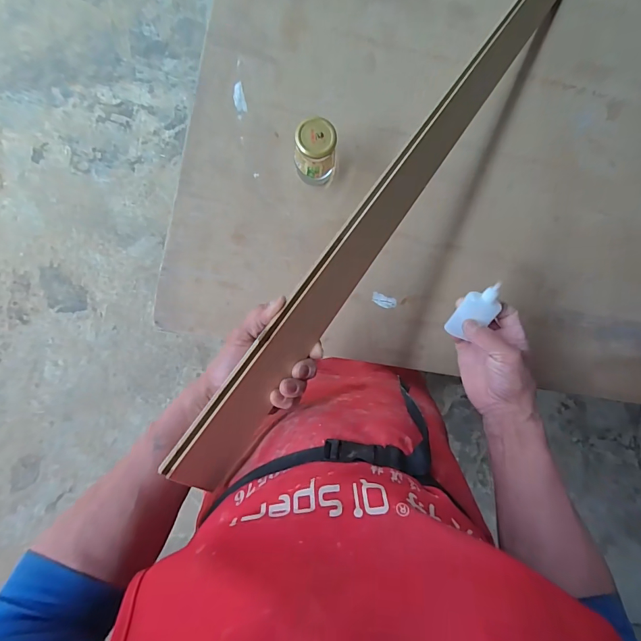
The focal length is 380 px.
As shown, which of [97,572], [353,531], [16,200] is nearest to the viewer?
[353,531]

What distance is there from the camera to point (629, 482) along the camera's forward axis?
4.908 ft

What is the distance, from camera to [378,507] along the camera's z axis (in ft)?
0.971

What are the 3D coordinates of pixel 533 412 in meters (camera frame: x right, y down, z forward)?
(0.250, 0.108, 0.437)

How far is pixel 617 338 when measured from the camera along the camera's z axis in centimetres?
66.7

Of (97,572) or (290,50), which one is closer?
(97,572)

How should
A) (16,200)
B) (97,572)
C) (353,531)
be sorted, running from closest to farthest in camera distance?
(353,531) → (97,572) → (16,200)

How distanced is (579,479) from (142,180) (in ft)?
6.776

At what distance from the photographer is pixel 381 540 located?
0.273m

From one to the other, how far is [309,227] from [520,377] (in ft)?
1.315

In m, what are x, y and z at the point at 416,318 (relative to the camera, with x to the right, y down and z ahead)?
(0.172, -0.004, 0.668)

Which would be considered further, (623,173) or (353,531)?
(623,173)

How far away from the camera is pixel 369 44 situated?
2.185 feet

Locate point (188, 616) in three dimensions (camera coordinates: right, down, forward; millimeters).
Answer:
(-73, 166, 226)

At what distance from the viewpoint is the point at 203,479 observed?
38.6cm

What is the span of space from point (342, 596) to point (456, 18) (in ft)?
2.905

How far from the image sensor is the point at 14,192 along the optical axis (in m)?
1.445

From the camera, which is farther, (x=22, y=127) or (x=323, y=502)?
(x=22, y=127)

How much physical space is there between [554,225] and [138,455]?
0.732 metres

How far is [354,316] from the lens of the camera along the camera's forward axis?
664 millimetres

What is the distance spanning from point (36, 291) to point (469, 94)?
1.532 meters

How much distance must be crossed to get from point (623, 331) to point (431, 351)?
35.9 centimetres

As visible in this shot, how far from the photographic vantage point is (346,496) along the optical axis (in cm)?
30.6
